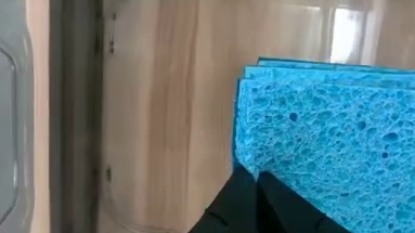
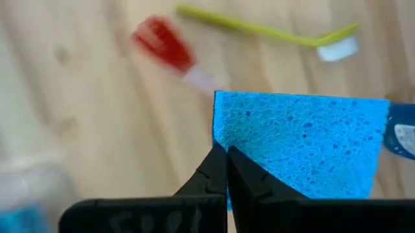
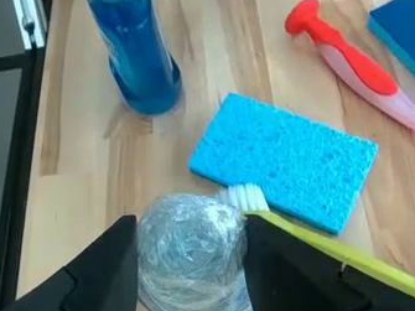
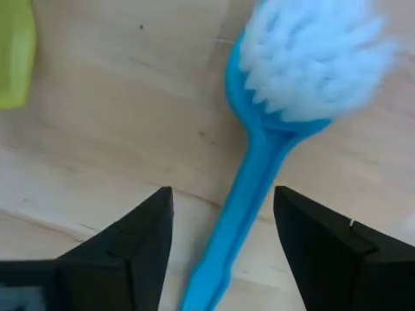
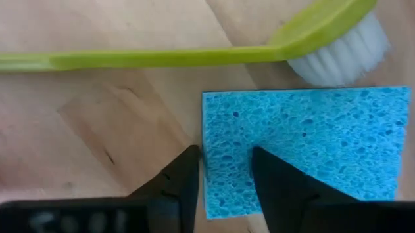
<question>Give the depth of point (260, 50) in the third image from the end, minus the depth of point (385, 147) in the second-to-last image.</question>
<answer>20.6 cm</answer>
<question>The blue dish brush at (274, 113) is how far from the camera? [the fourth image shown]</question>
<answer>9.4 cm</answer>
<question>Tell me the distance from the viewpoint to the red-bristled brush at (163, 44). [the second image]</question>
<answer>19.8 cm</answer>
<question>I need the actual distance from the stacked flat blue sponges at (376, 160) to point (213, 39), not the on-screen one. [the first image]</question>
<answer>12.4 cm</answer>
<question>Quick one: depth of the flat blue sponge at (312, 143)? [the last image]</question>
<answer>10.5 cm</answer>
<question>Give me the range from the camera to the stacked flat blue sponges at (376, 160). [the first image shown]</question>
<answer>11.1 cm</answer>
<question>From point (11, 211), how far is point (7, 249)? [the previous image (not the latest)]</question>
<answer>3.1 cm</answer>
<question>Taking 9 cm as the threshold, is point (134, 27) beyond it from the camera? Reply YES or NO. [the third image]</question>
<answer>YES</answer>
